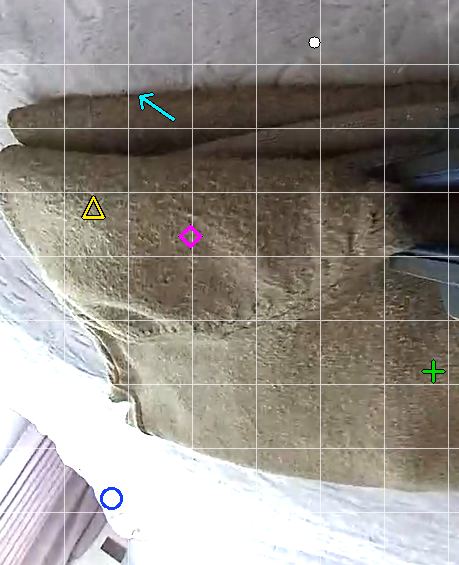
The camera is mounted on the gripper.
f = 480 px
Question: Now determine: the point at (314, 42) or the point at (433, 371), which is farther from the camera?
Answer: point at (433, 371)

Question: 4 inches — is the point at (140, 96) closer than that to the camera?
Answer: no

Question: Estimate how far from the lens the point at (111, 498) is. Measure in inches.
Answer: 63.0

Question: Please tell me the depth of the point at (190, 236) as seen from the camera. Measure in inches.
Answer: 5.2

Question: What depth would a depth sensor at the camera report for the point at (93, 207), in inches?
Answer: 5.6

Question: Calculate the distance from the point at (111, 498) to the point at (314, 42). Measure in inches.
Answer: 70.6

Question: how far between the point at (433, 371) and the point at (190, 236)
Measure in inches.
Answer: 3.2

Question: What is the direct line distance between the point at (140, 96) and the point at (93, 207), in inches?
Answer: 1.4

